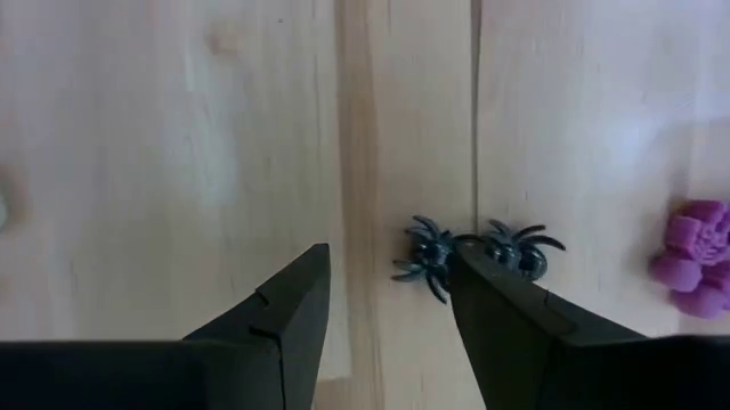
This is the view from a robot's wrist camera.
**To widen the gap between the purple trinket at x=690, y=261 and the black spider at x=424, y=256 by moving only the black spider at x=424, y=256, should it be shoved left or right in the image?**
Left

**Leave the rightmost of the two items and take the other. Which one gets taken, the purple trinket at x=690, y=261 or the black spider at x=424, y=256?**
The black spider

